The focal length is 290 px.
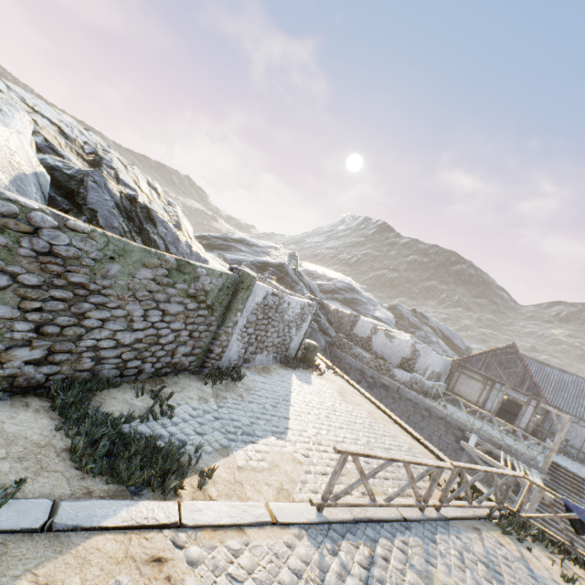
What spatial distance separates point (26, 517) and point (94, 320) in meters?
3.02

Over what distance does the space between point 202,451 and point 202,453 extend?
7 centimetres

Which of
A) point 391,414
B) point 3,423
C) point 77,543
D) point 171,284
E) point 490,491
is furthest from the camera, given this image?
point 391,414

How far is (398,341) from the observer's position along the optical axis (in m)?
21.8

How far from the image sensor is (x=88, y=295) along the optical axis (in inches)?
200

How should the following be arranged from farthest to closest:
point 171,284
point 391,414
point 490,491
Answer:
point 391,414, point 490,491, point 171,284

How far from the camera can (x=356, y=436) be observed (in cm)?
888

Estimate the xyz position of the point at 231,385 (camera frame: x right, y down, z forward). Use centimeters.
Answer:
(-178, 271, 855)

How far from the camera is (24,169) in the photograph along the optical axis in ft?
20.9

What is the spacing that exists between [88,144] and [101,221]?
8.30 m

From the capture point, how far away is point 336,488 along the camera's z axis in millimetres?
5980

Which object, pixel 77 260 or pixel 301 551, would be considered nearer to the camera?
pixel 301 551

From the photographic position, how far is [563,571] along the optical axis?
6.65m

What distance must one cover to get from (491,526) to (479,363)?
58.8 ft

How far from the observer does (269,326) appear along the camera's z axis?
10.8m

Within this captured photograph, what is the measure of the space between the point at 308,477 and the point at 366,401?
7658mm

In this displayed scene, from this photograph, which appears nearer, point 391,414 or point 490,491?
point 490,491

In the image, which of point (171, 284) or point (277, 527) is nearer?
point (277, 527)

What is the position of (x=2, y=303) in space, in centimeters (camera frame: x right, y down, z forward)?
(-411, 16, 414)

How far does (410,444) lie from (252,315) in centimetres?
708

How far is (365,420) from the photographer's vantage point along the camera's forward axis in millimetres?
10484

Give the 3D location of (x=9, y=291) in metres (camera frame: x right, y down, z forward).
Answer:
(-4.02, -0.02, 4.16)

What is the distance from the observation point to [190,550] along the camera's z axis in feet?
11.7
